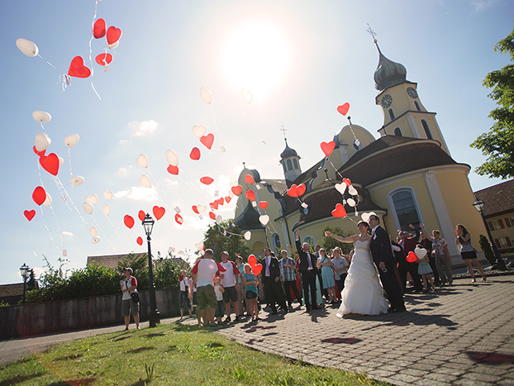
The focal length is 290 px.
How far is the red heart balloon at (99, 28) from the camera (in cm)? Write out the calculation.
Edges: (99, 18), (99, 38)
True size ≈ 40.9 cm
Apparent size = 38 - 18 = 20 px
Depth = focal length · true size / apparent size = 290 · 40.9 / 20 = 593.0 cm
